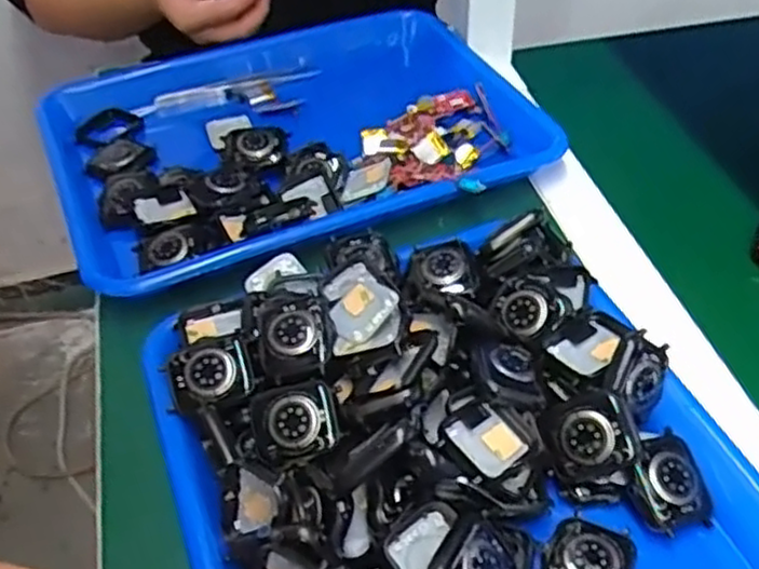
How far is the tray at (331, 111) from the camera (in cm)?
58.6
